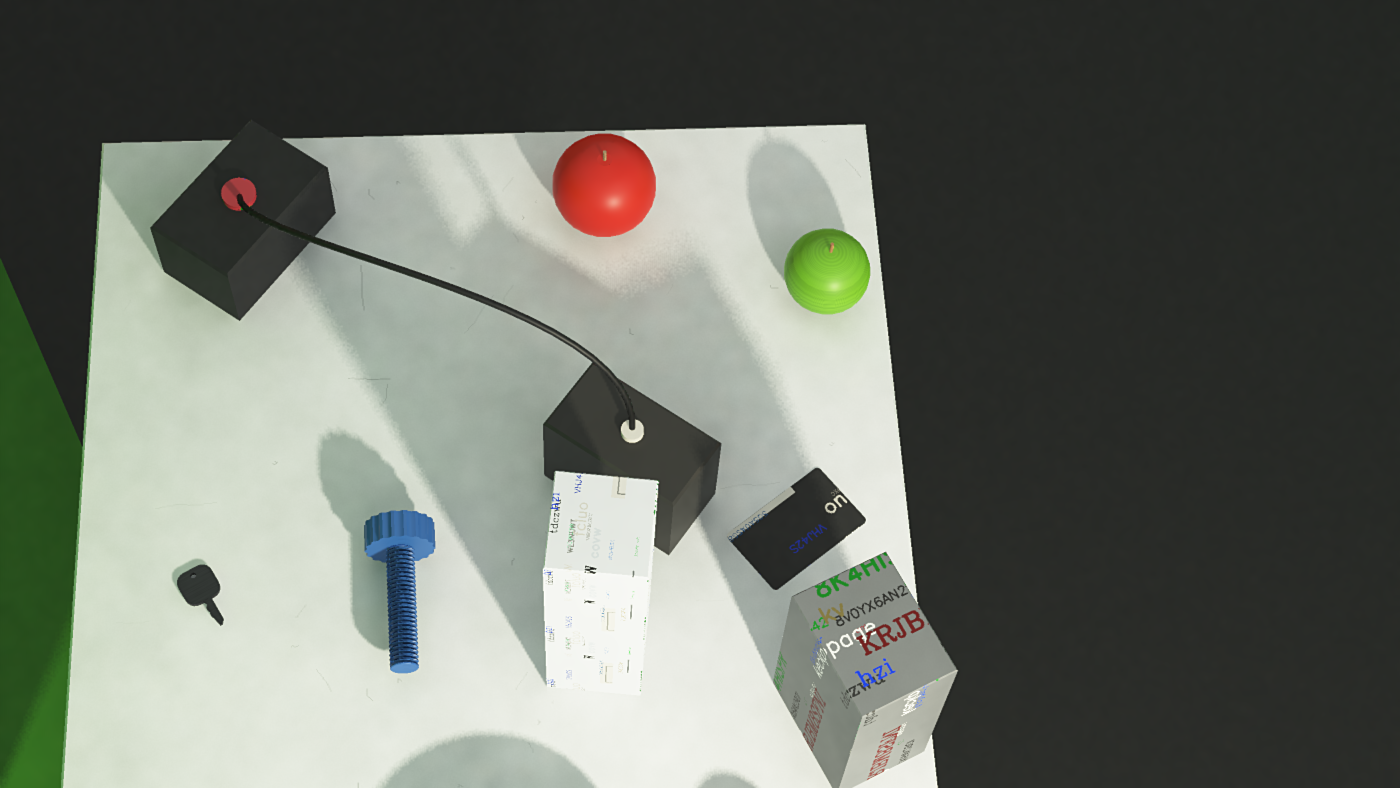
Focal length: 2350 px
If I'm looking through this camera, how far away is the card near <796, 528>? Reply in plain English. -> In this image, the depth of the card near <796, 528> is roughly 165 centimetres.
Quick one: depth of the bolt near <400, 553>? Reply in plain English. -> The z-distance from the camera to the bolt near <400, 553> is 159 centimetres.
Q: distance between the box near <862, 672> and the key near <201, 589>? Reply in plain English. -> The direct distance between the box near <862, 672> and the key near <201, 589> works out to 47 centimetres.
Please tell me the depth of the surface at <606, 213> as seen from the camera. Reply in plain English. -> From the lens, the surface at <606, 213> is about 170 centimetres away.
